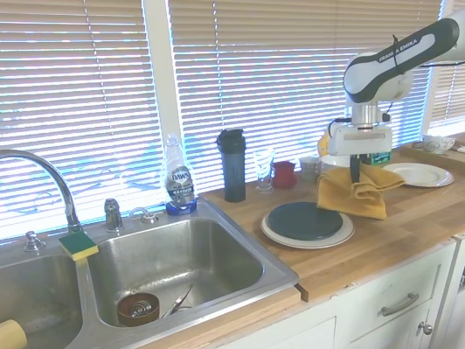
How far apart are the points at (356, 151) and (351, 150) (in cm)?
1.6
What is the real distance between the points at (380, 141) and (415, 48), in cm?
30.7
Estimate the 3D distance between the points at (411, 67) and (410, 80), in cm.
12.8
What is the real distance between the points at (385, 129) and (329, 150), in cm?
17.2
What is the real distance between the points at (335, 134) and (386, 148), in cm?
17.5
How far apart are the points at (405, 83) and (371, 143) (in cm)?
18.0
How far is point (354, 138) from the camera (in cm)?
92.2
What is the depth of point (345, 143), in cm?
91.2
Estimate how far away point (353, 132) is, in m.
0.915
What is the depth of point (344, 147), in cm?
91.2
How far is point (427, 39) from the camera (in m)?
0.657
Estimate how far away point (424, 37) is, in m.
0.662
